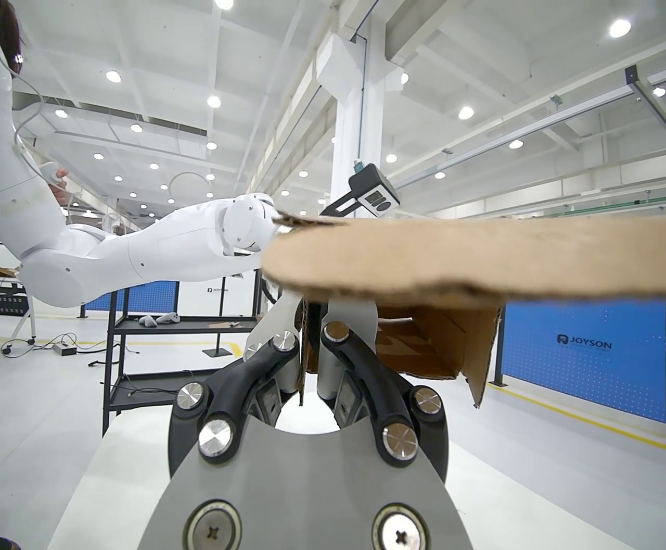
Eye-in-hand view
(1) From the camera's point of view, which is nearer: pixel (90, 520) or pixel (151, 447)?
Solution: pixel (90, 520)
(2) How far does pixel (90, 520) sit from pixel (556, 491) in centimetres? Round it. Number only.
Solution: 194
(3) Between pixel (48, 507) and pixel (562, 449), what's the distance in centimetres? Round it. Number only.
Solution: 275
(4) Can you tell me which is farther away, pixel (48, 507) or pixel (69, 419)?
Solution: pixel (69, 419)
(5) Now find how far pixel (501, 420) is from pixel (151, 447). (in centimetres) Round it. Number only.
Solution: 241
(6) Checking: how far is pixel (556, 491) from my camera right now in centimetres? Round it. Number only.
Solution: 111
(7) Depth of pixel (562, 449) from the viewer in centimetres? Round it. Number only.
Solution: 144
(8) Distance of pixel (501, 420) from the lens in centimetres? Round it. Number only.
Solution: 181
